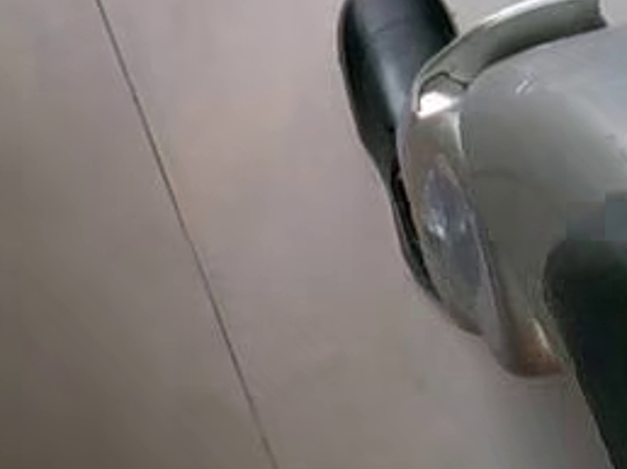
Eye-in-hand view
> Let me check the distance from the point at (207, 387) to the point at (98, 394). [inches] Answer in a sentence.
The actual distance between the point at (207, 387) and the point at (98, 394) is close to 3 inches.
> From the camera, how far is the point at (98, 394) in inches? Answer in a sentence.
The estimated depth of the point at (98, 394) from the camera is 27 inches.
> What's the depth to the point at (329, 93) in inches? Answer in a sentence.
The camera is separated from the point at (329, 93) by 25 inches.
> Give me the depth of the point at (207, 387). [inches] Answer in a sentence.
The image puts the point at (207, 387) at a depth of 27 inches.
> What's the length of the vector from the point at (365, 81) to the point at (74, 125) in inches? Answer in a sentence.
The direct distance between the point at (365, 81) and the point at (74, 125) works out to 8 inches.
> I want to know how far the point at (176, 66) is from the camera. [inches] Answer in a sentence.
The point at (176, 66) appears at a camera distance of 25 inches.
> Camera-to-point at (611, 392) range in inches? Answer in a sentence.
Seen from the camera, the point at (611, 392) lies at a depth of 4 inches.
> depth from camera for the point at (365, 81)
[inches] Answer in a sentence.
The distance from the camera to the point at (365, 81) comes out to 23 inches.
